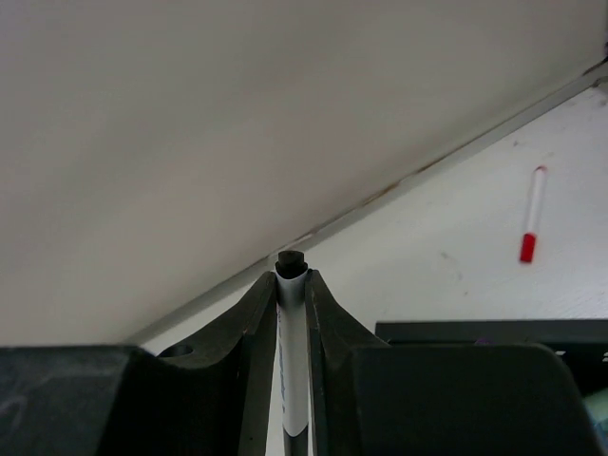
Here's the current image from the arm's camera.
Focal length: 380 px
Along the viewing direction, how far away is the black cap at pixel (290, 266) in centimeters? Close to 14.5 cm.
need width of the black cap at pixel (290, 266)
Use centimeters. Somewhere near 1.2 cm.
Please estimate how far the red-capped white marker at pixel (539, 176) lies from the black cap at pixel (290, 266). Use centimeters. Roughly 40.9 cm.
How far does the red-capped white marker at pixel (539, 176) lie from the point of view of this shot in centimeters? I'd estimate 43.4 cm.
